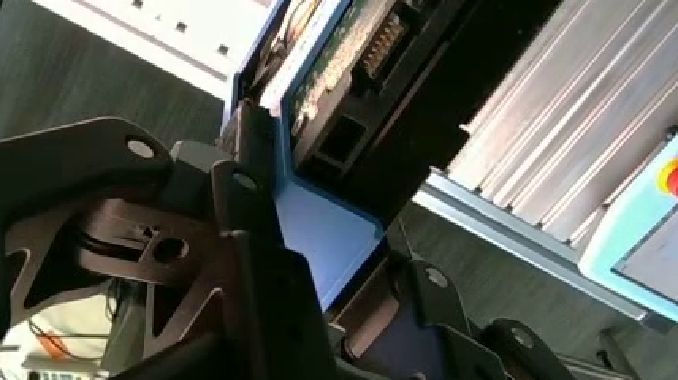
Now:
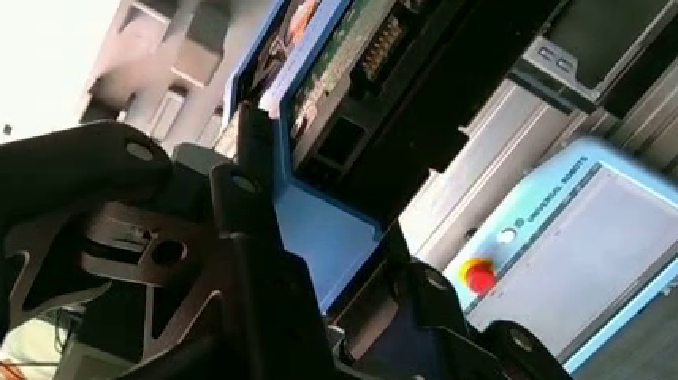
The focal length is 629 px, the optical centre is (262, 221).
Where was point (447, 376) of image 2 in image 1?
on the gripper
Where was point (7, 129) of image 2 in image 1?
[136, 2]
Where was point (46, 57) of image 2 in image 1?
out of view
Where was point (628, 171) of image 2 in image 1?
out of view
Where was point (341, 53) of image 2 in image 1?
moved
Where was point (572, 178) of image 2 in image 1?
out of view
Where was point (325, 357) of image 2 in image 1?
on the gripper
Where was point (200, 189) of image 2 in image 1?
on the gripper
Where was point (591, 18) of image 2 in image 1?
out of view
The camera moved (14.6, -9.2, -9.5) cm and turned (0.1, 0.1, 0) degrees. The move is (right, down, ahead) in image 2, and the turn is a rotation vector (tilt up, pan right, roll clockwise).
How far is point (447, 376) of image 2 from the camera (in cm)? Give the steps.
Same point in image 1: it moves with the camera, so can't triangulate
Depth ≈ 9.6 cm
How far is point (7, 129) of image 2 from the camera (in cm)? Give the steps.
Same point in image 1: (136, 2)
Lens distortion: small
Corrected for the turn = (136, 2) rotated by (-0.1, -0.1, 0) degrees = (135, 3)
Disparity in x = 135 − 7 = 128 px
Pixels from centre = 135 − 262 = -127 px
Depth = (focal length × move right − pixels from centre × move ahead) / disparity = (629 × 14.6 − (-127) × (-9.5)) / 128 = (9183.4 − 1206.5) / 128 = 7976.9 / 128 = 62.3 cm
